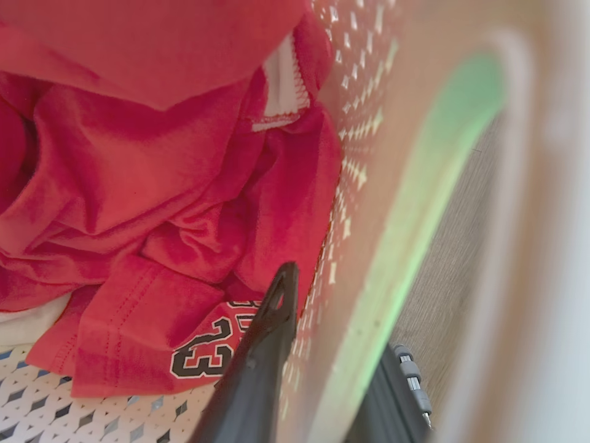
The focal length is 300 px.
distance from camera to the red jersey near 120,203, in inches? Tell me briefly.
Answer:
The red jersey near 120,203 sits 4.6 inches from the camera.
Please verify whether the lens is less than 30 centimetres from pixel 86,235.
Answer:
Yep.
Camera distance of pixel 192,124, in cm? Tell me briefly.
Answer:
Along the camera's viewing axis, pixel 192,124 is 10.5 centimetres out.
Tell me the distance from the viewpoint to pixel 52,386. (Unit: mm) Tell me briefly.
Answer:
The depth of pixel 52,386 is 124 millimetres.
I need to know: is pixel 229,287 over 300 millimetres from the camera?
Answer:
Nope.
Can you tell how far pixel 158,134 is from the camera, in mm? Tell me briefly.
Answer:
The range from the camera to pixel 158,134 is 105 millimetres.
